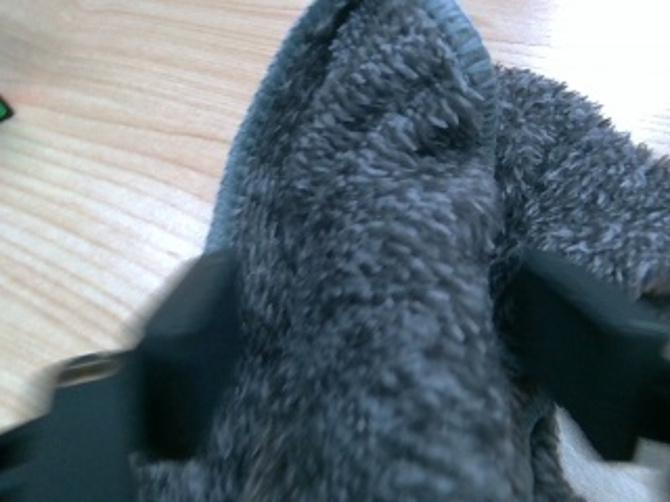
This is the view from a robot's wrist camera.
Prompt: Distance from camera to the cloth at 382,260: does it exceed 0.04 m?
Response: Yes

